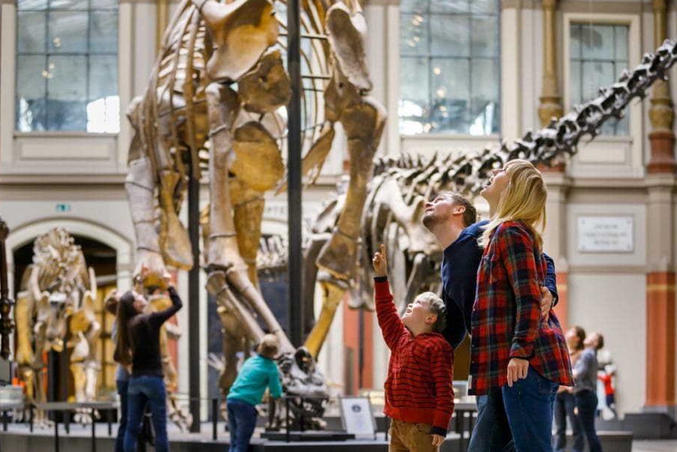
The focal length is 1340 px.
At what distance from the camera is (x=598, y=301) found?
82.6ft

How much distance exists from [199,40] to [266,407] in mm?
4309

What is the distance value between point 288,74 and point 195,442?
3.11 meters

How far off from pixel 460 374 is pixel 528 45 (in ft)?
63.4

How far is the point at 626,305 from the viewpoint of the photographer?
82.4ft

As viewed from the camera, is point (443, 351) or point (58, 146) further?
point (58, 146)

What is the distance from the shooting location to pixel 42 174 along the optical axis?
24826 mm

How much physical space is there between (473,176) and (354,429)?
12.1 feet

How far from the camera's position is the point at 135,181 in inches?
511

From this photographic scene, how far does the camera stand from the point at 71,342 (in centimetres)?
1908

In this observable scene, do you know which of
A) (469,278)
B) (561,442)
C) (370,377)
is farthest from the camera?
(370,377)

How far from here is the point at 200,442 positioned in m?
10.8

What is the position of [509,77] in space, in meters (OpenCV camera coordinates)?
(3.24, -2.82, 25.49)

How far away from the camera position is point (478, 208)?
1624 centimetres

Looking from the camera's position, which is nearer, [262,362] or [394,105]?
[262,362]

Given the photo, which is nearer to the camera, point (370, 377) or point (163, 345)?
point (163, 345)

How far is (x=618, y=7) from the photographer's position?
84.7 ft

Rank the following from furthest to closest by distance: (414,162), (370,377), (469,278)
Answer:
(370,377) > (414,162) > (469,278)

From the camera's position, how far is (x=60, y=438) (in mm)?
12878

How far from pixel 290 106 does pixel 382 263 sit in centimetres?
534

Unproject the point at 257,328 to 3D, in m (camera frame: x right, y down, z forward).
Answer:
(-0.63, 0.79, 10.40)

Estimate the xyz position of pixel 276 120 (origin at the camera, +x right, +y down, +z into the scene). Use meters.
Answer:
(-0.61, -1.03, 13.16)

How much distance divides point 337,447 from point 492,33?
1737cm
